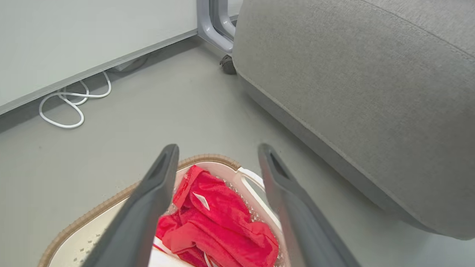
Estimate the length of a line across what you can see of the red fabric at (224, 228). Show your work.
Real span ≈ 13.1 cm
Opposite edges: (189, 263), (246, 208)
Span in the image = √((246 - 189)² + (263 - 208)²) = 79 px
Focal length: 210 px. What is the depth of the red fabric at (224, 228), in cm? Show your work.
Depth = focal length · real span / span in the image = 210 · 13.1 / 79 = 34.8 cm
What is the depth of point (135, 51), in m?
0.590
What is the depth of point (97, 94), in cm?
58.8
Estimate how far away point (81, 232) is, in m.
0.268
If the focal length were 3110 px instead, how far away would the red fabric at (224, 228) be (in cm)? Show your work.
Depth = focal length · real span / span in the image = 3110 · 13.1 / 79 = 515.7 cm
